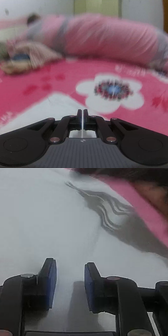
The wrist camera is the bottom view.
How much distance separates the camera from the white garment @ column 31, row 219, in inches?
About 7.6 in from the camera.

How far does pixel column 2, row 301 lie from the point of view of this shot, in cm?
Its depth is about 8.2 cm.

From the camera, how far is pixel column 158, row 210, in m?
Maybe 0.554 m.

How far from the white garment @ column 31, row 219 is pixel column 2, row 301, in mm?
Roughly 122 mm in a straight line.

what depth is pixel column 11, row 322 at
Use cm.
It's 7.1 cm away.

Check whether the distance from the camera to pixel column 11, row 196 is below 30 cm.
yes

